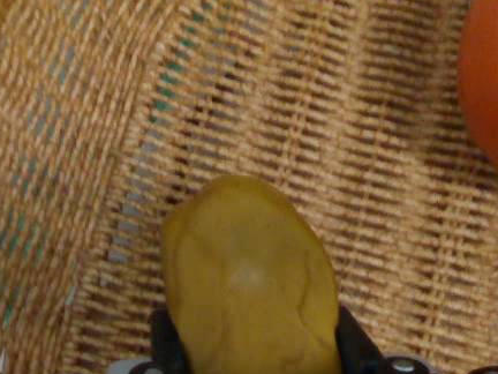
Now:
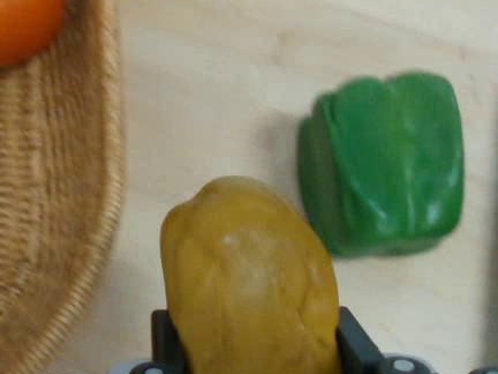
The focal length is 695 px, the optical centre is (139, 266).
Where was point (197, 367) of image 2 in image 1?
moved
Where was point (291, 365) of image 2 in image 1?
moved
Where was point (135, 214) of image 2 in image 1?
out of view
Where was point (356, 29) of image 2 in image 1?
out of view
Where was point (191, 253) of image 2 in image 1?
moved
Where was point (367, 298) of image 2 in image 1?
out of view
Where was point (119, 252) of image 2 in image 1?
out of view
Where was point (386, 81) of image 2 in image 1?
out of view
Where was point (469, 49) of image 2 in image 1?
out of view
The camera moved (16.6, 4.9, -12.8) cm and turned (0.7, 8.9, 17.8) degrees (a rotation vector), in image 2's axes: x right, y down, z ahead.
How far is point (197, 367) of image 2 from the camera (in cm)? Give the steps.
Same point in image 1: it moved, so can't triangulate
Depth by eye ≈ 16.8 cm
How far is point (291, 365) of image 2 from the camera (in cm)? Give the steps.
Same point in image 1: it moved, so can't triangulate
Depth by eye ≈ 16.6 cm
